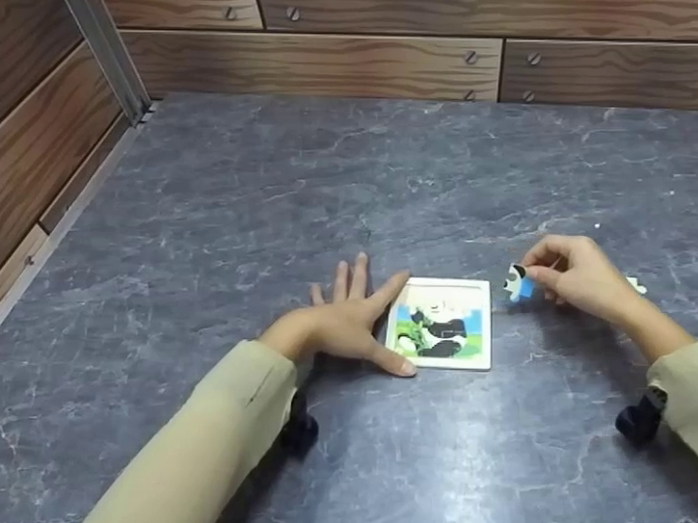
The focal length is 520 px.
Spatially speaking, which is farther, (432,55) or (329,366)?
(432,55)

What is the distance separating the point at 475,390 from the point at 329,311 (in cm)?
16.3

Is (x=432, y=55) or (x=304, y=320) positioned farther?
(x=432, y=55)

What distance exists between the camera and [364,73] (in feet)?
2.697

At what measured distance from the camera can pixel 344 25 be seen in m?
0.760

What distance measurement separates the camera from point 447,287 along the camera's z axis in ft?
1.920

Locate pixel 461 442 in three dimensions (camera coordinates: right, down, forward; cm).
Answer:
(10.4, 16.7, 48.3)

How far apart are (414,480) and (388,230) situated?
0.298 m

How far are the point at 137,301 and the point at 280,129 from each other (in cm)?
32.8

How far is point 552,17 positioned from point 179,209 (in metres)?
0.575

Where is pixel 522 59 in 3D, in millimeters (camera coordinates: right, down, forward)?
(257, -303, 738)

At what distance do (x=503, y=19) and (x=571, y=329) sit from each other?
453mm

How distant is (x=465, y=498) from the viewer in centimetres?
45.2

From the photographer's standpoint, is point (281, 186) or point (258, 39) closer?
point (281, 186)

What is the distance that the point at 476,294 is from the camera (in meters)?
0.572

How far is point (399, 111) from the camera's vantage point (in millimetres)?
807

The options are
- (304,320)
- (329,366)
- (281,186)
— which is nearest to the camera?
(304,320)

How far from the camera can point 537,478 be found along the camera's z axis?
45.1 centimetres

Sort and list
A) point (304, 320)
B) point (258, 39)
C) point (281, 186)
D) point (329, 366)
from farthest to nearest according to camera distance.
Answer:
1. point (258, 39)
2. point (281, 186)
3. point (329, 366)
4. point (304, 320)

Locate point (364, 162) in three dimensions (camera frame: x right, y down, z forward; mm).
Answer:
(22, -140, 739)

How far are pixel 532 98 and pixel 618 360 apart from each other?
0.456 meters

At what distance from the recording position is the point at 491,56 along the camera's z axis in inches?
29.33

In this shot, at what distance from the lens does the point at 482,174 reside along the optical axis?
69.7 centimetres
